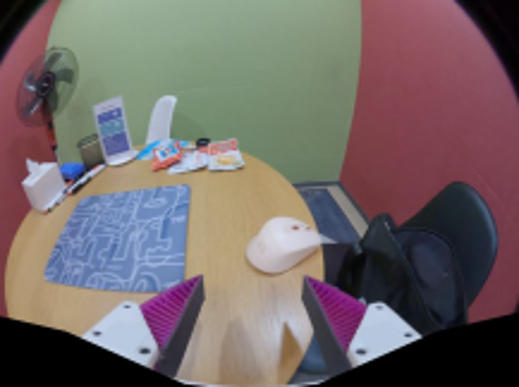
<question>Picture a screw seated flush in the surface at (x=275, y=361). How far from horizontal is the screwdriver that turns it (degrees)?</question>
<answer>90°</answer>
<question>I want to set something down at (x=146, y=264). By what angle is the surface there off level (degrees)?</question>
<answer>0°</answer>
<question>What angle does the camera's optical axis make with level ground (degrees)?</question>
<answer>36°</answer>
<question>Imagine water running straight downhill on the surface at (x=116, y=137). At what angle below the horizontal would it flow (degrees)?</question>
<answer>86°</answer>
